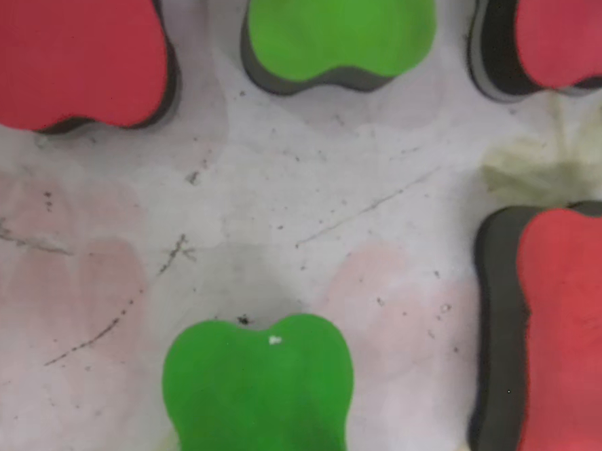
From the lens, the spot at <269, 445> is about 8 centimetres away.
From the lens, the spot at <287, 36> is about 9 centimetres away.
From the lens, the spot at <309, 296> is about 12 centimetres away.
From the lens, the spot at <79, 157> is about 11 centimetres away.
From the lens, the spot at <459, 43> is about 12 centimetres away.
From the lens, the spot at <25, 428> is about 11 centimetres away.
